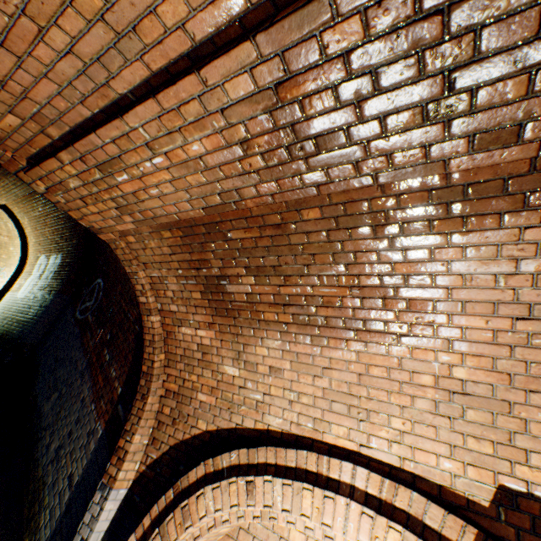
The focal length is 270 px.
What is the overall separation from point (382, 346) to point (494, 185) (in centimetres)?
125

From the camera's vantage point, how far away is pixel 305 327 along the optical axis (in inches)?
93.4

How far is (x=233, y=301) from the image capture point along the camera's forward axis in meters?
2.74

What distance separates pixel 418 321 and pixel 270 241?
4.01 feet

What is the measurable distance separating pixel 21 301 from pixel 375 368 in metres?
10.8

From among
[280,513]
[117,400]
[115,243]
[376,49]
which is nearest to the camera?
[376,49]

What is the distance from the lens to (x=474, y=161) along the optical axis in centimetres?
118

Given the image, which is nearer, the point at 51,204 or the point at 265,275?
the point at 265,275

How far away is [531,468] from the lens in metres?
1.63

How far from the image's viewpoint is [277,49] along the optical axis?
1.05 meters

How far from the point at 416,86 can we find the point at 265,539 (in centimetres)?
347

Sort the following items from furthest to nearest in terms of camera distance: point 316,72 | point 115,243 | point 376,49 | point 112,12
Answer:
point 115,243 > point 112,12 > point 316,72 > point 376,49

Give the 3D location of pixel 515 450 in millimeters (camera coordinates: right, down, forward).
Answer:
(1518, 1119, 1678)

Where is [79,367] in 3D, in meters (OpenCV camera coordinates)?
(-3.52, 1.79, 4.99)

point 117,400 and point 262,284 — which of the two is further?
point 117,400

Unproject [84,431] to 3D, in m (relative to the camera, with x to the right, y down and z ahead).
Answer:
(-2.75, 2.39, 4.01)

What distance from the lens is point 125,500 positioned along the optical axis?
10.1 ft

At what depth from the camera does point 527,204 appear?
4.30 ft

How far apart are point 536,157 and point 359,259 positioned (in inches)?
39.1

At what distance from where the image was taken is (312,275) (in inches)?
84.8

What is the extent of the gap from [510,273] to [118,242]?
3.50 m

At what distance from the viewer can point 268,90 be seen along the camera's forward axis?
1188mm

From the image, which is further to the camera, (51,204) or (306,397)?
(51,204)
